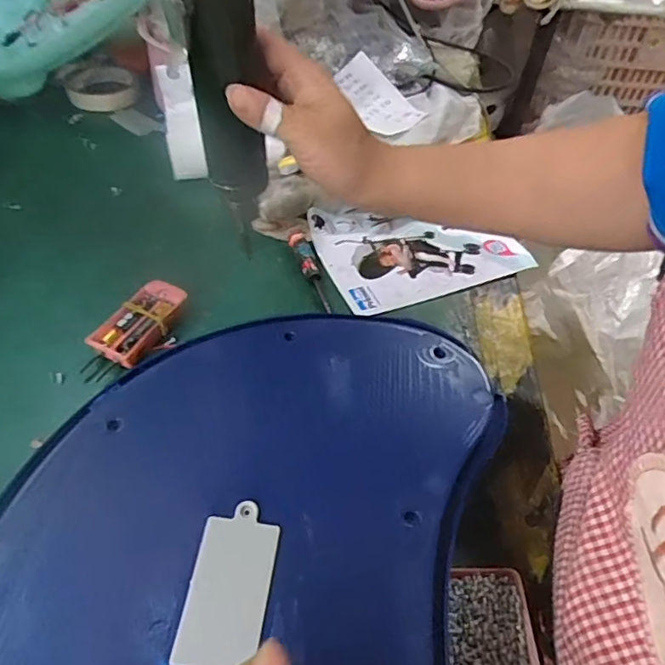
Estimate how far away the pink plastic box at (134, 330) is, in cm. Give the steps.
Edge pixels: (84, 381), (187, 293)
Real size ~ 10.3 cm
Size in the image = sqrt((187 - 84)**2 + (381 - 293)**2) = 135 px
Focal length ~ 540 px
Distance = focal length * real size / size in the image = 540 * 10.3 / 135 = 41.2 cm
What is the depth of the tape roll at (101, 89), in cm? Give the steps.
Edge pixels: (63, 86), (139, 86)
Real size ~ 9.3 cm
Size in the image = 139 - 63 = 76 px
Distance = focal length * real size / size in the image = 540 * 9.3 / 76 = 66.1 cm
